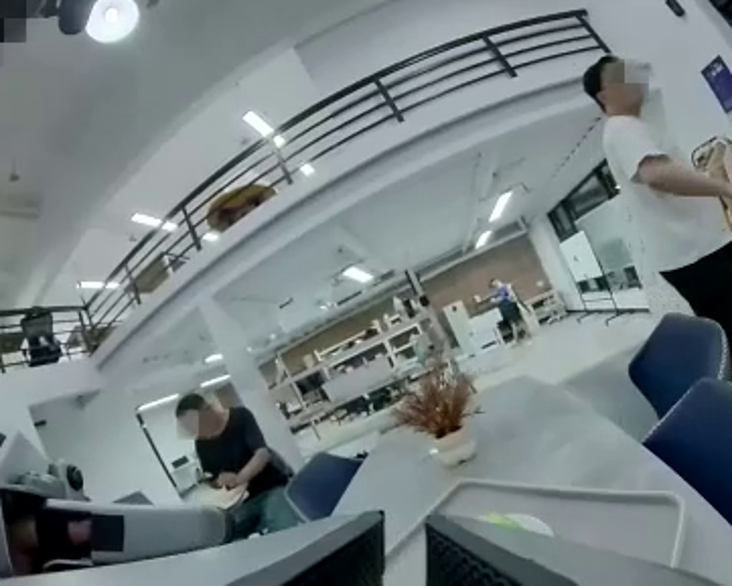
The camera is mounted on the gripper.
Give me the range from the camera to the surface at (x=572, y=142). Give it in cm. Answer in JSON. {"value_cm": 381.4}
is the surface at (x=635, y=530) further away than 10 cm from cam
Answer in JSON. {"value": true}
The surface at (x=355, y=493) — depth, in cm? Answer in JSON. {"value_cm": 71.1}
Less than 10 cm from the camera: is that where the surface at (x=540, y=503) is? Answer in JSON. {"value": false}
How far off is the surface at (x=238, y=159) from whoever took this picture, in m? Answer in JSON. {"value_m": 3.381}
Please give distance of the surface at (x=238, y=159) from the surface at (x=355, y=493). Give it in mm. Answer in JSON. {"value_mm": 3643}
